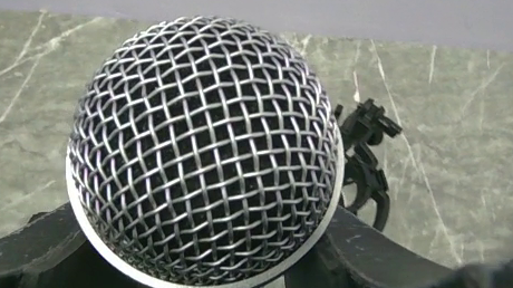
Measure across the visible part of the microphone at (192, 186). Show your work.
Physical size: about 5.5 cm
Edge pixels: (143, 286), (269, 33)
Size in the image = sqrt((269 - 143)^2 + (286 - 33)^2) = 283 px
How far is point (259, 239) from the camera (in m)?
0.088
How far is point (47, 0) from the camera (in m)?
0.570
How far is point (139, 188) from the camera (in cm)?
8.6
